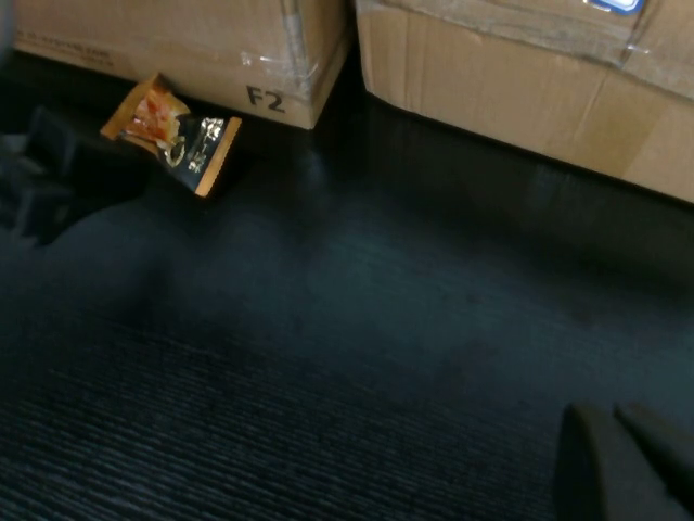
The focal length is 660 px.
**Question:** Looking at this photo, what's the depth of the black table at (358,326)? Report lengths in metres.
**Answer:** ~0.394 metres.

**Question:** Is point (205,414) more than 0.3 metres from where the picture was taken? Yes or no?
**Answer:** Yes.

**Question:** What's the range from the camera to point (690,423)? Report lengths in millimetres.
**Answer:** ~362 millimetres.

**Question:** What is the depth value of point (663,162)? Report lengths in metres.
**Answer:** ~0.385 metres.

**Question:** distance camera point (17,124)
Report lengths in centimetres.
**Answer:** ~46.1 centimetres.

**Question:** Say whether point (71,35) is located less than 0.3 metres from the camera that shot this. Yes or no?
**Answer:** No.

